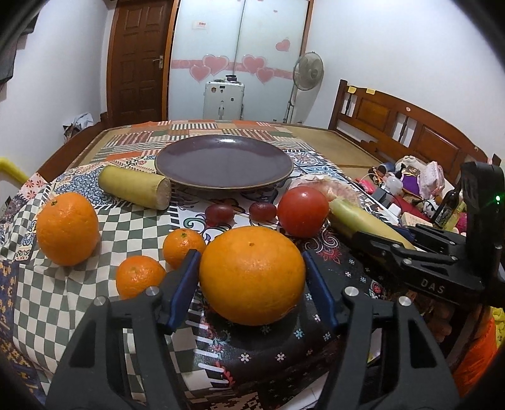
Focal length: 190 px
Along the viewing direction, how far away is the cloth at [270, 365]? 0.088 m
Width of the tomato at [304, 208] please. 0.044 m
Work out how far the tomato at [304, 208] is from the camera's viewpoint. 0.160 m
The purple plate at [216, 161] is how far from the camera? 0.286 m
